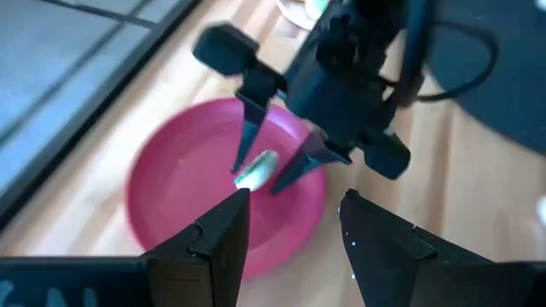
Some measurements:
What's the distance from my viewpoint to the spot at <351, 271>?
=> 24.9cm.
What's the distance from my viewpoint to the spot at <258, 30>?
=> 43.3cm.
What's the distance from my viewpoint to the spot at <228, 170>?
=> 30.3cm.
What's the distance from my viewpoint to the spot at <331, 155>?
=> 22.1cm.
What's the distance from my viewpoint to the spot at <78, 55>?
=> 180.8cm.
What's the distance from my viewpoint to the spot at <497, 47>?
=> 37.6cm.
